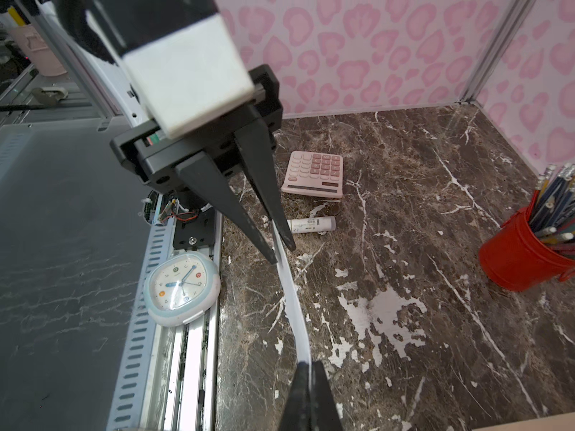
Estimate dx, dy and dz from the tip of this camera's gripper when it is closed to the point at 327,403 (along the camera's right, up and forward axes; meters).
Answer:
(0.004, 0.001, -0.026)

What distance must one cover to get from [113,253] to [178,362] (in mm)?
222

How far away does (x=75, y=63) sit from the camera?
58.0 cm

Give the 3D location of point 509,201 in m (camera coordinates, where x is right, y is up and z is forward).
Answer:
(0.472, 0.028, 0.471)

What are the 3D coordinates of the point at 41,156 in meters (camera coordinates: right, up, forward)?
(-0.547, 0.125, 0.594)

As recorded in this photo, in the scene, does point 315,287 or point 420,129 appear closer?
point 315,287

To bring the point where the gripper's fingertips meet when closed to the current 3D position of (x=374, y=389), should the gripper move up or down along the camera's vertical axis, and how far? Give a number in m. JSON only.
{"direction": "down", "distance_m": 0.173}

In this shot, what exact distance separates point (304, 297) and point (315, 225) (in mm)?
119

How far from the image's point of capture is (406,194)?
0.493 m

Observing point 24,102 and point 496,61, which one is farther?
point 24,102

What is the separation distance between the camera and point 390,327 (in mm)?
360

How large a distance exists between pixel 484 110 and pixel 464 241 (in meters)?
0.478

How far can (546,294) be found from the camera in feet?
1.210

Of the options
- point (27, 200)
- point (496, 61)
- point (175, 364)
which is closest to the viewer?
point (175, 364)

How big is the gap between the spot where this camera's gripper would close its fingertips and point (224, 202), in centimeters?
9.0

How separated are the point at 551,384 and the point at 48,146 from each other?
1039mm

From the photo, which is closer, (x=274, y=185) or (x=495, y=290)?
(x=274, y=185)

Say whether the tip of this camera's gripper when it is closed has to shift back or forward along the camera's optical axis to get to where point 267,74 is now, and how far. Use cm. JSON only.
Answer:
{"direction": "forward", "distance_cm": 5.9}

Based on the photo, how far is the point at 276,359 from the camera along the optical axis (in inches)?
13.78

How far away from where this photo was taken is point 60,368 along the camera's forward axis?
36.5 cm

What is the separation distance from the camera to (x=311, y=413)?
0.214 ft

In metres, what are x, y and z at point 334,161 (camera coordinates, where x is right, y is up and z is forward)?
(0.108, 0.113, 0.531)

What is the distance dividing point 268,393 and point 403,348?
0.663 feet

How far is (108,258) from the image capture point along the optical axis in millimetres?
449

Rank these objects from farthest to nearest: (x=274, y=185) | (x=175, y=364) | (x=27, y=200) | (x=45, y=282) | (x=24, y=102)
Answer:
(x=24, y=102)
(x=27, y=200)
(x=45, y=282)
(x=175, y=364)
(x=274, y=185)

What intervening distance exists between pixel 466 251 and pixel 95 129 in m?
0.869

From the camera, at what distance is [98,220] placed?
493 millimetres
